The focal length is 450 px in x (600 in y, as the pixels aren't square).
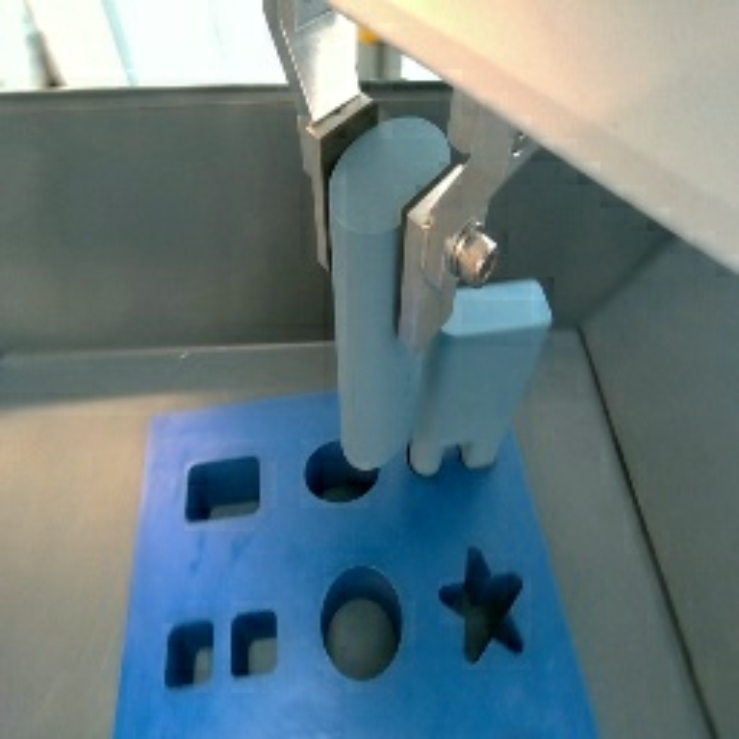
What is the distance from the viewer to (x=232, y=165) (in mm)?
306

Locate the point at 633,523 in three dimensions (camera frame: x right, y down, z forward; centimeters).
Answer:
(19.1, 8.1, 31.3)

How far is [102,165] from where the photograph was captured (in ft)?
0.98

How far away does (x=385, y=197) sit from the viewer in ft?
0.40

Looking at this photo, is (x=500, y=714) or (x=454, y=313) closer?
(x=454, y=313)

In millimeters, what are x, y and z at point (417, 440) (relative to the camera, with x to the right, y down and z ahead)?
(32, 30, 255)

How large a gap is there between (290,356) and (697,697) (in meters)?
0.32

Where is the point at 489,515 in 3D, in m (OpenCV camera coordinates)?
(0.075, 0.064, 0.262)

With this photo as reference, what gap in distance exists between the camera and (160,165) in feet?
0.99

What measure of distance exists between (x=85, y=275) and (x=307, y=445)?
0.666ft

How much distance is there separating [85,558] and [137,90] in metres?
0.23

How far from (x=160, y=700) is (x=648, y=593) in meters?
0.30

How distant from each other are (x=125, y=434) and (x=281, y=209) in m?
0.17

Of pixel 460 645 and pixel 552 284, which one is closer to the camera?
pixel 460 645

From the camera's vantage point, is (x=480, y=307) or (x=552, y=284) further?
(x=552, y=284)

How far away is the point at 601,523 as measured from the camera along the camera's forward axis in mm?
313

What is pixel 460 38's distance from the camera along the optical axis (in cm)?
7.5

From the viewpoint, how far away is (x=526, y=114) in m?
0.07

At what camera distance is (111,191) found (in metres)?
0.31

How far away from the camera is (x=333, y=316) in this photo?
36.9cm

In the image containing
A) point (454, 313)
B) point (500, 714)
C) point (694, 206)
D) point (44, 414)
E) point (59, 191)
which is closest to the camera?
point (694, 206)

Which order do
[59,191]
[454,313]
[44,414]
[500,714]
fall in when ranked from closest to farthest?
[454,313] → [500,714] → [59,191] → [44,414]

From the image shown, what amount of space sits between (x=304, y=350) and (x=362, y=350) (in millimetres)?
231
